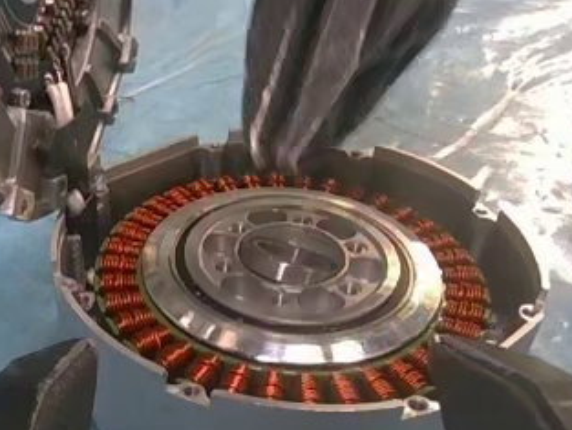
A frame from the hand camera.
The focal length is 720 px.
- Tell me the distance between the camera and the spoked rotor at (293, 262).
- roughly 14.5 centimeters
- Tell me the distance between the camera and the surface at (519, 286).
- roughly 15.6 centimeters
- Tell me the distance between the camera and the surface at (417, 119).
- roughly 27.8 centimeters
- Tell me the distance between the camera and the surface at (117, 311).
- roughly 13.2 centimeters
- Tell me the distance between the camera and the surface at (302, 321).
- roughly 13.2 centimeters
